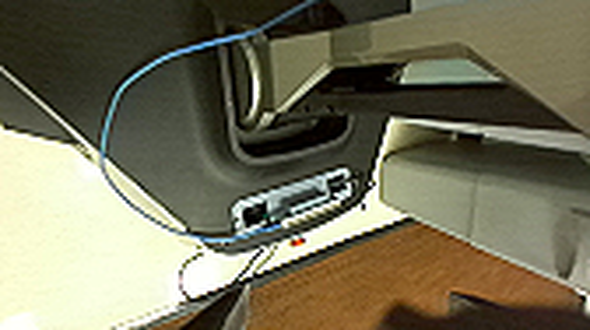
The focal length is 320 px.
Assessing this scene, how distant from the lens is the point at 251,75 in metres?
0.36

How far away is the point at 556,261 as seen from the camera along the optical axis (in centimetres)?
73.8

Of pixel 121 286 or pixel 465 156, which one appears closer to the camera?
pixel 121 286

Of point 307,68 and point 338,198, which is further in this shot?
point 338,198

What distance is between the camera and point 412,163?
1021 mm

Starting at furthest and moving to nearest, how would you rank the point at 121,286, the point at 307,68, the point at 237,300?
the point at 121,286 > the point at 307,68 > the point at 237,300

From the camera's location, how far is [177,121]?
389mm

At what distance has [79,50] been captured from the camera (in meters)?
0.34

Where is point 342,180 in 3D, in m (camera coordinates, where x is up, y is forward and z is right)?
(-0.027, 0.554, 0.082)

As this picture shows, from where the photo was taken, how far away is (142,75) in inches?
14.34

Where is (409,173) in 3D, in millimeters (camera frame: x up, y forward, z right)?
(-28, 1026, 368)

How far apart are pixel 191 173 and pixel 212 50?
0.15 m

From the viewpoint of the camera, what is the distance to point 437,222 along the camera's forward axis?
97.7cm

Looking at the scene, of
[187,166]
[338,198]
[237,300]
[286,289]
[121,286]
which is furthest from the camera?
[286,289]

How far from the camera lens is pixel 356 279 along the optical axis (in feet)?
3.77

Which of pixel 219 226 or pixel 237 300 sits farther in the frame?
pixel 219 226

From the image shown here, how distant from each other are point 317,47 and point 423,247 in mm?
1291

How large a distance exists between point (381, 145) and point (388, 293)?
89.1 centimetres

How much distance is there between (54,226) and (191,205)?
406 mm

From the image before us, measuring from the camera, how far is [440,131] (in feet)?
4.14

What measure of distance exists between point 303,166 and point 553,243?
25.80 inches

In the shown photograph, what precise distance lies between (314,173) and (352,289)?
787 millimetres

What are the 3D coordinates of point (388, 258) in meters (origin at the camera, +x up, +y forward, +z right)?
(-0.363, 1.241, 0.363)
